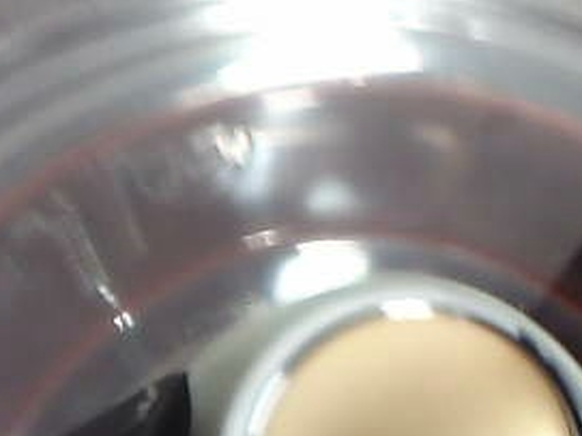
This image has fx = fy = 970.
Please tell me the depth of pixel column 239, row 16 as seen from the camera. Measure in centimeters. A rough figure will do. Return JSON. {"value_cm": 22}
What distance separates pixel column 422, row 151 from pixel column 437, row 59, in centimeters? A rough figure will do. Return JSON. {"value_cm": 2}
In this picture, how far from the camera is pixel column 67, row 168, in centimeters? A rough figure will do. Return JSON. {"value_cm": 22}
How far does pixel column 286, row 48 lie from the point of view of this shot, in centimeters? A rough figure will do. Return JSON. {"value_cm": 22}
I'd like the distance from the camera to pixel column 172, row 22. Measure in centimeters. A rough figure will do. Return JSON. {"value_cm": 21}
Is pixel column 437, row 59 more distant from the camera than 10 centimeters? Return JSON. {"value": true}
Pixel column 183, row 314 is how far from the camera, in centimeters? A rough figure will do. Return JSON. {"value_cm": 23}
